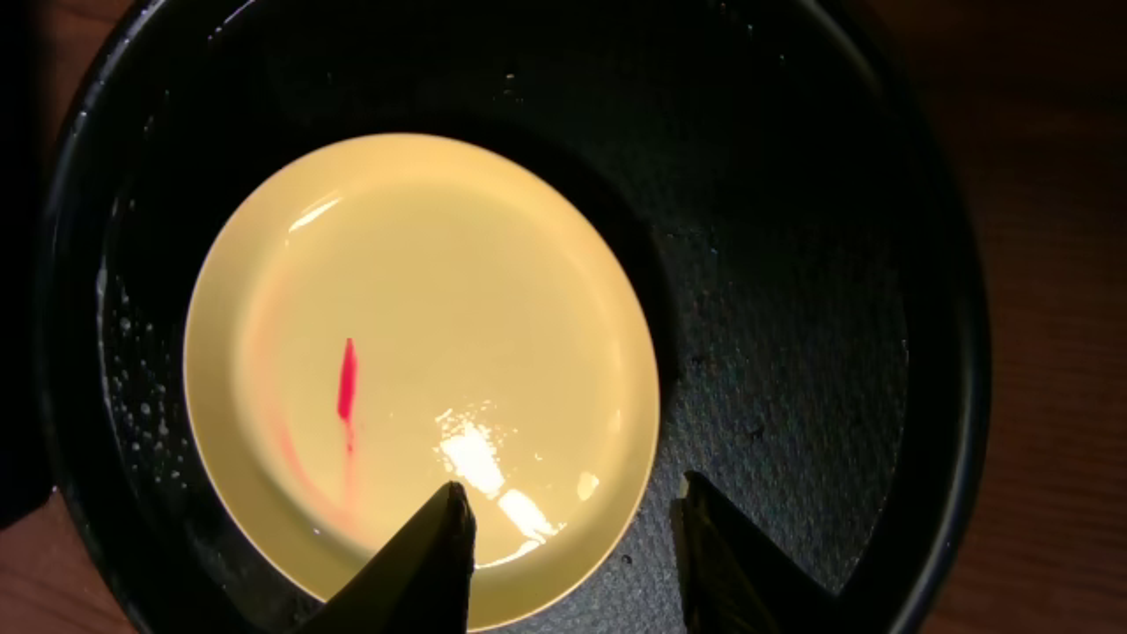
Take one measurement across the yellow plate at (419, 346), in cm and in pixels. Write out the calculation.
Physical size ≈ 18.4 cm
Edges: (187, 327), (658, 425)
Size in pixels = sqrt((658 - 187)^2 + (425 - 327)^2) = 481 px
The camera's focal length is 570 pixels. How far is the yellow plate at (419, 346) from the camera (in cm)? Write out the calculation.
Distance from the camera = focal length * physical size / size in pixels = 570 * 18.4 / 481 = 21.8 cm
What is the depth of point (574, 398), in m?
0.209
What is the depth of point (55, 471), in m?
0.247
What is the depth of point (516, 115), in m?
0.203
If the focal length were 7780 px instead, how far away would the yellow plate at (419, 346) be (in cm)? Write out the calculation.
Distance from the camera = focal length * physical size / size in pixels = 7780 * 18.4 / 481 = 297.6 cm
